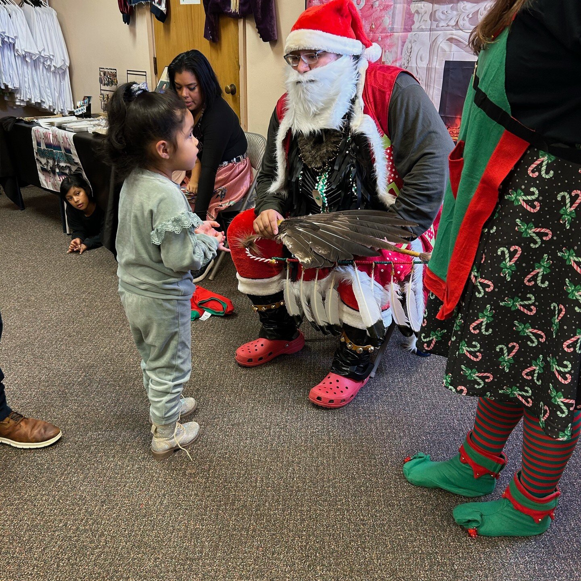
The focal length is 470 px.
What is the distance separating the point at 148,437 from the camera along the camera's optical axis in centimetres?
151

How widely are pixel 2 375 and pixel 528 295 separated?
4.56ft

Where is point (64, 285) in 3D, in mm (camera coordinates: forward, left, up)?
(2541, 1224, 25)

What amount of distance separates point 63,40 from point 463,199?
16.3 ft

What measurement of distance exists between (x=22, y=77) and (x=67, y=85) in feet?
1.80

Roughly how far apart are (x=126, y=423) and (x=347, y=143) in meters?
1.18

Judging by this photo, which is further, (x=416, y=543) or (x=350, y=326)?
(x=350, y=326)

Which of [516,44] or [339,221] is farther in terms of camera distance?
[339,221]

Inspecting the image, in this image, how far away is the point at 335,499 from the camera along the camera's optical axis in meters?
1.29

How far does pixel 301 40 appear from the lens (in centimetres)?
144

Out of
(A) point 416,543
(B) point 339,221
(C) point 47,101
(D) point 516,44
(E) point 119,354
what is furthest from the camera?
(C) point 47,101

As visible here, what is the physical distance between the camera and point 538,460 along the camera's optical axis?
41.0 inches

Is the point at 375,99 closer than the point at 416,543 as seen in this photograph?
No

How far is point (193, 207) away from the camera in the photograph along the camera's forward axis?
254 cm

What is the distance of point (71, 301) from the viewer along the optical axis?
237 cm

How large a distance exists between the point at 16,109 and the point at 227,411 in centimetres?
445

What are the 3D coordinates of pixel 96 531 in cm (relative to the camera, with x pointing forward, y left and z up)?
(119, 49, -61)

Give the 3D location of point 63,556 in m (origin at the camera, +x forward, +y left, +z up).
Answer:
(1.13, 0.55, -0.64)

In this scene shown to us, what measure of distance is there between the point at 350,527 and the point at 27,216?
3.47 metres

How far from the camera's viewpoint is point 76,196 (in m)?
2.98

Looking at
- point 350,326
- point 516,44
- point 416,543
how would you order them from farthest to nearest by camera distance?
1. point 350,326
2. point 416,543
3. point 516,44

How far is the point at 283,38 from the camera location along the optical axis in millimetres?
2975

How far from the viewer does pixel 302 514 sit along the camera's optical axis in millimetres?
1242
